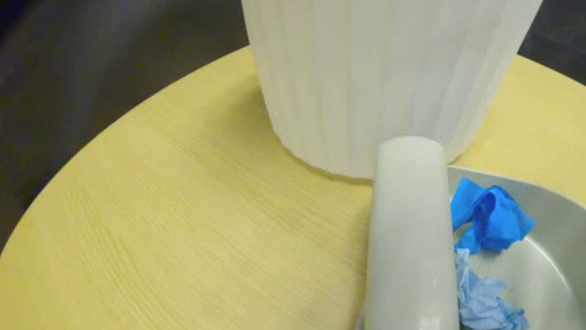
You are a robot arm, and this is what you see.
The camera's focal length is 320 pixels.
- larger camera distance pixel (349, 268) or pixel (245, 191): pixel (245, 191)
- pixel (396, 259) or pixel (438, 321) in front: pixel (438, 321)
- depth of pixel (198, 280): 23.7 centimeters
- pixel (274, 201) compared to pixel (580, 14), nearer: pixel (274, 201)
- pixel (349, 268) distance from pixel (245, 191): 13.0 centimeters
